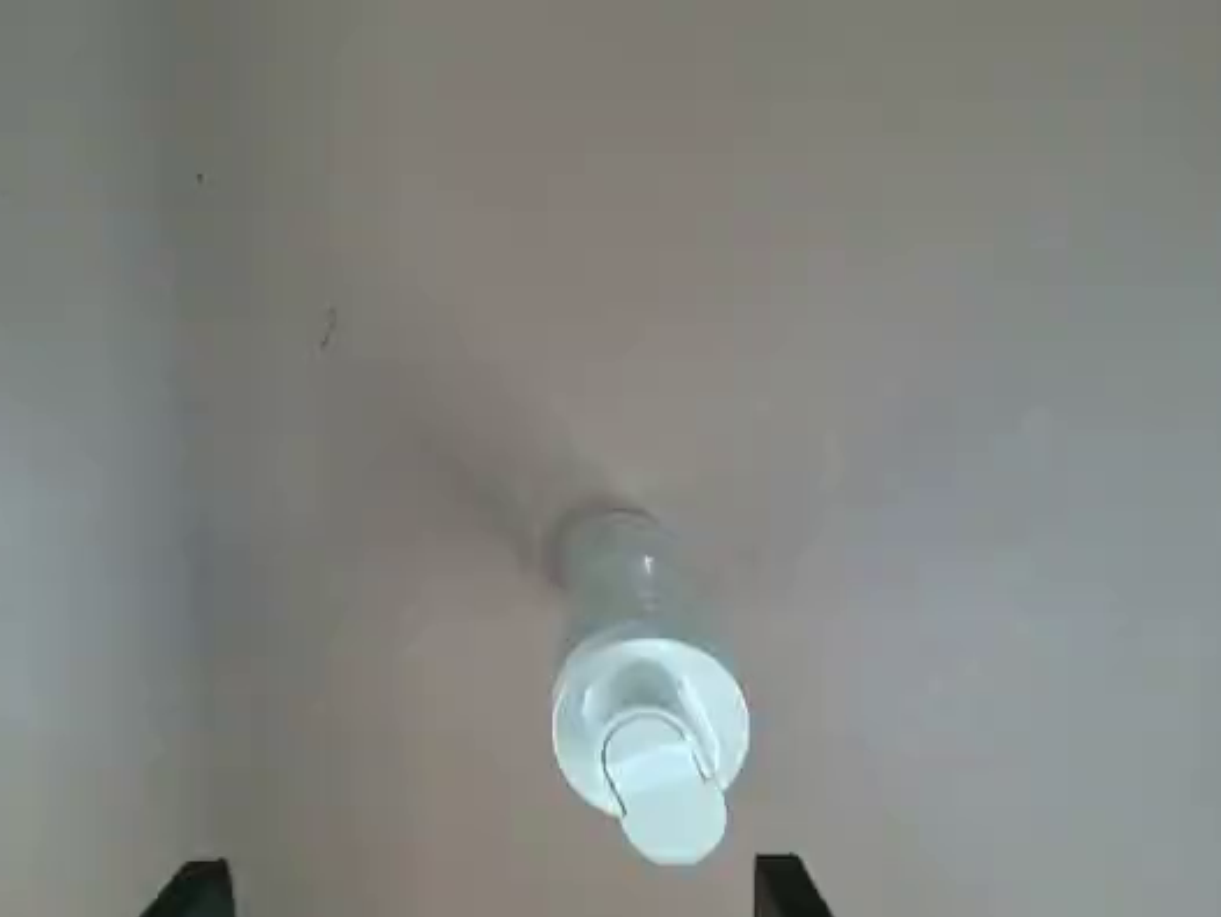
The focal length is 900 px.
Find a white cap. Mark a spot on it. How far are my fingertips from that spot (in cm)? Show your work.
Where the fingertips would meet: pixel (501, 864), depth ~ 15.6 cm
White cap: pixel (648, 709), depth ~ 24.5 cm
Ahead = object depth - fingertip depth = 24.5 - 15.6 = 8.9 cm
Right of the fingertips ~ 3.5 cm
Down from the fingertips ~ -1.1 cm
Total distance = sqrt(ahead**2 + right**2 + down**2) = sqrt(8.9**2 + 3.5**2 + (-1.1)**2) = 9.6 cm
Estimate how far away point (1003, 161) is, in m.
0.437
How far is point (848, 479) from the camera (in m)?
0.474
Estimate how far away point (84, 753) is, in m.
0.524
